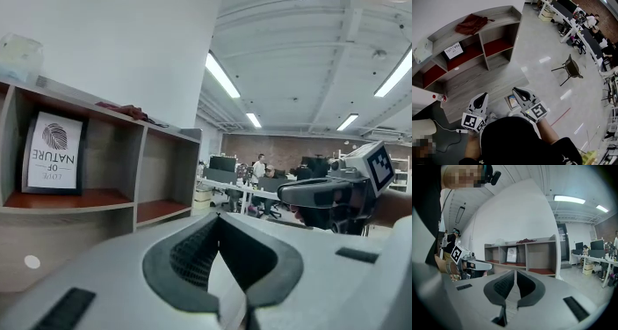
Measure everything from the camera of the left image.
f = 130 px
### Depth estimate for the surface at x=135, y=55, please. Use cm.
34.9 cm

### Of the surface at x=162, y=149 and the surface at x=138, y=180, which sits deeper in the scene?
the surface at x=162, y=149

### Pick the nearer of the surface at x=288, y=151 and the surface at x=228, y=245.
the surface at x=228, y=245

### How far back from the lens is the surface at x=226, y=151? Use cm.
512.7 cm

### How far does the surface at x=285, y=65 lie from the point of view of this shot? Use cm.
159.4 cm

